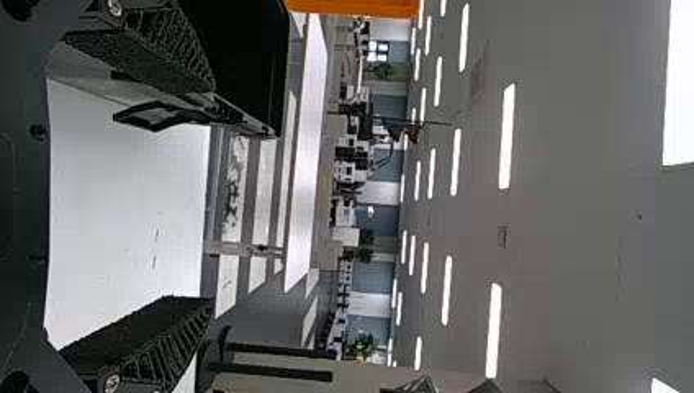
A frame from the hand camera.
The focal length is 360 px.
How far off is the grey ceiling located at [581, 203] from whoever took this picture? Use feet. 9.1
